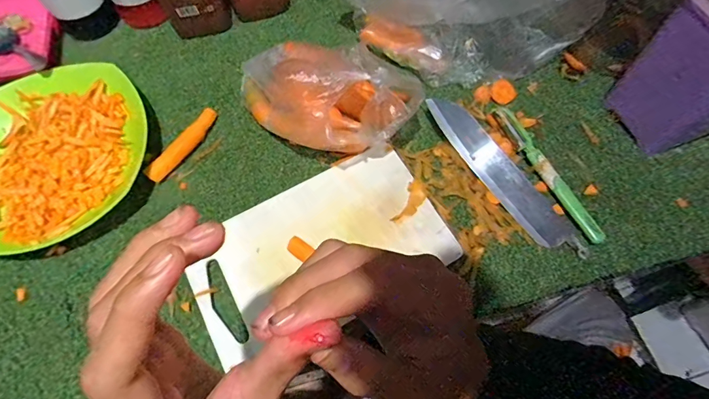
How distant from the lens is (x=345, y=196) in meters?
0.420

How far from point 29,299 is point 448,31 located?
519 millimetres

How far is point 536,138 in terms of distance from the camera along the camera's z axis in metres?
0.452

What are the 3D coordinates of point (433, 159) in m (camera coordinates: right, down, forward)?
(0.085, -0.043, 0.441)

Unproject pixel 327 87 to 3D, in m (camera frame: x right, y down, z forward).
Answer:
(-0.025, -0.102, 0.372)

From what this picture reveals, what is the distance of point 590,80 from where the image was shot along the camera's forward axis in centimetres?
48.9

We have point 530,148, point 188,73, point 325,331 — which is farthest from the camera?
point 188,73

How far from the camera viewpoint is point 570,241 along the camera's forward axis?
40.4cm

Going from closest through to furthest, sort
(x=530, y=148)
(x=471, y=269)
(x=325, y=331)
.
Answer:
(x=325, y=331) < (x=471, y=269) < (x=530, y=148)

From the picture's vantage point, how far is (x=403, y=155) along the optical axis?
0.442 metres

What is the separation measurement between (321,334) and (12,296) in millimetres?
423

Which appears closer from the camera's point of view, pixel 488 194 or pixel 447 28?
pixel 488 194

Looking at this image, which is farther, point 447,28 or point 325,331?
point 447,28

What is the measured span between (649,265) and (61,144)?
61.3cm

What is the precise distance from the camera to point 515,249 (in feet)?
1.320

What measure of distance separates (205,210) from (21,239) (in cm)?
17.4

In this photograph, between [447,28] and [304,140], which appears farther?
[447,28]

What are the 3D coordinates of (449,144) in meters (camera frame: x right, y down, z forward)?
(0.102, -0.059, 0.440)

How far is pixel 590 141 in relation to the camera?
0.452 metres

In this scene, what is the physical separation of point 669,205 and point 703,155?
0.083 metres

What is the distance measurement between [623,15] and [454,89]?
0.184 metres

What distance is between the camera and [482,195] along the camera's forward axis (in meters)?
0.420

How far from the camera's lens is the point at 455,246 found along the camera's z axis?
39.9cm
